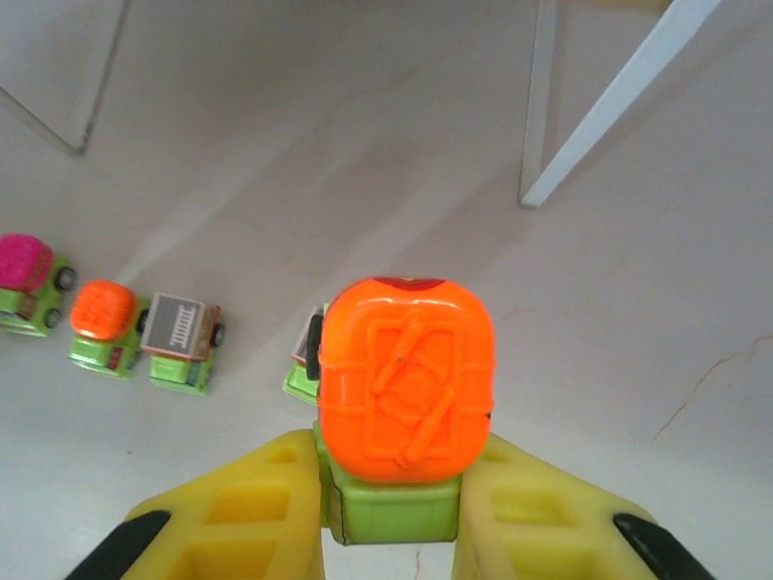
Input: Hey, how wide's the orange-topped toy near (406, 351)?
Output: about 2.4 cm
